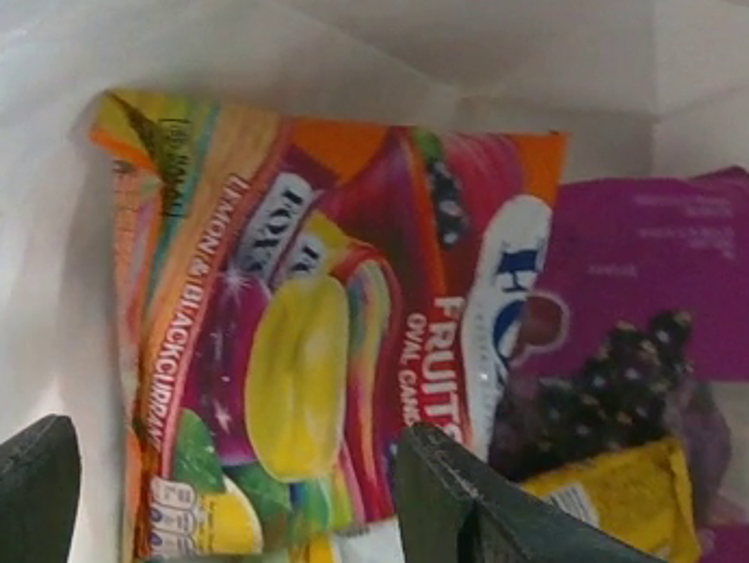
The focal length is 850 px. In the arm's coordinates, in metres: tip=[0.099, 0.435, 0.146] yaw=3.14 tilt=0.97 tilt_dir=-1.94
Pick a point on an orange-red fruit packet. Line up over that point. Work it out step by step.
Orange-red fruit packet: at (308, 330)
Going straight down, the gripper lands at: (142, 403)
Error right in the picture ≈ 0.042 m
Error up in the picture ≈ 0.017 m
Picture right, in the arm's axes = (cos(yaw), sin(yaw)) = (cos(3.14), sin(3.14)) = (-1.000, 0.002)
Picture up, in the arm's axes = (-sin(yaw), cos(yaw)) = (-0.002, -1.000)
Move = error right × picture right + error up × picture up = 0.042 × (-1.000, 0.002) + 0.017 × (-0.002, -1.000) = (-0.042, -0.017) m
Goal = tip + move = (0.099, 0.435) + (-0.042, -0.017) = (0.057, 0.418) m
Length of the move = √((-0.042)² + (-0.017)²) = 0.045 m
Lined up to begin with (within 0.02 m)? 0.045 ≥ 0.02, so no
